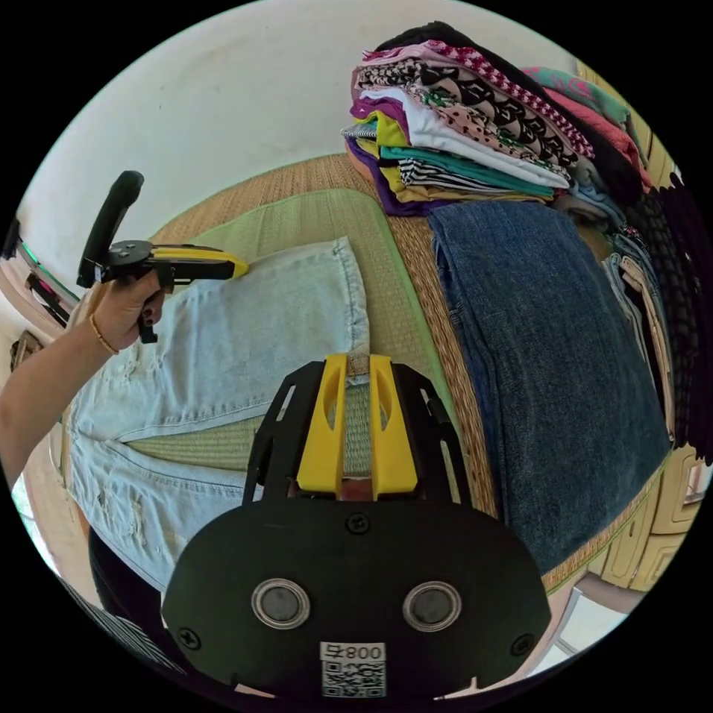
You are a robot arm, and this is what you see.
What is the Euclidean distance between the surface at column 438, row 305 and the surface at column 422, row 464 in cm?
18.7 cm
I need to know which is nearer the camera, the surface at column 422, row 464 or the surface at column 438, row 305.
The surface at column 422, row 464
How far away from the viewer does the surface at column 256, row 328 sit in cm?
22.5 cm
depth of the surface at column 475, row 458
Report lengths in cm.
15.4 cm
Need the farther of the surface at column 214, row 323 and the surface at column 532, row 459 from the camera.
The surface at column 214, row 323
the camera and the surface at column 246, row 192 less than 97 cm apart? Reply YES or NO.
YES
